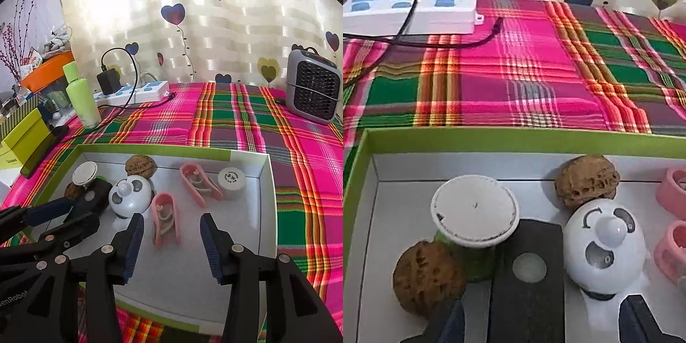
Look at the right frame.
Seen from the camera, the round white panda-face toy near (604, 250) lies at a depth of 0.15 meters.
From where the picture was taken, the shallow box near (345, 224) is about 0.13 meters away.
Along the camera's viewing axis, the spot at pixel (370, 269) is 0.15 meters out.
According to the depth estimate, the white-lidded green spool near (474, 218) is 0.13 meters from the camera.
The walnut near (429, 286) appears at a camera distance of 0.12 meters.
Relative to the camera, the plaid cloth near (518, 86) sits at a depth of 0.26 meters.
